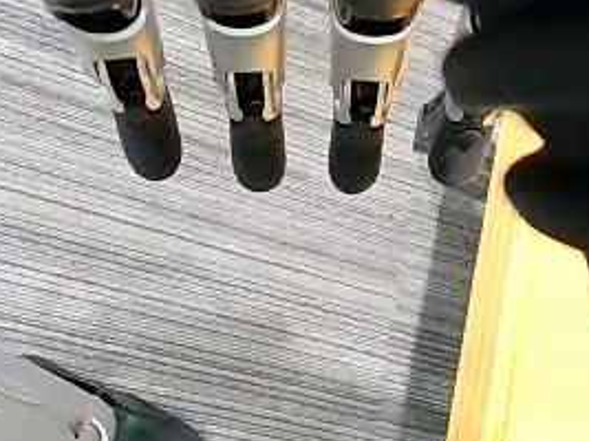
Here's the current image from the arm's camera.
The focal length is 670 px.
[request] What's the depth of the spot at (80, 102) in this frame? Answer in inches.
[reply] 24.4 in
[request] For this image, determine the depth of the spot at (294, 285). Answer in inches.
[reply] 24.7 in
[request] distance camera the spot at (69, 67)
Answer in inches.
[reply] 24.7 in
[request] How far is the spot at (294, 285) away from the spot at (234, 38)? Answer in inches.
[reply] 19.7 in
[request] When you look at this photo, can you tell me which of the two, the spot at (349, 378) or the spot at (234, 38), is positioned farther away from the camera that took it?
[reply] the spot at (349, 378)
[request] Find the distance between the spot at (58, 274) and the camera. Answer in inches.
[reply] 22.5 in
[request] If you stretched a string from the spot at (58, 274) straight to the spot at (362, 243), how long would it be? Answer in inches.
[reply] 11.1 in
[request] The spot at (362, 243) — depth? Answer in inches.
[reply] 26.0 in
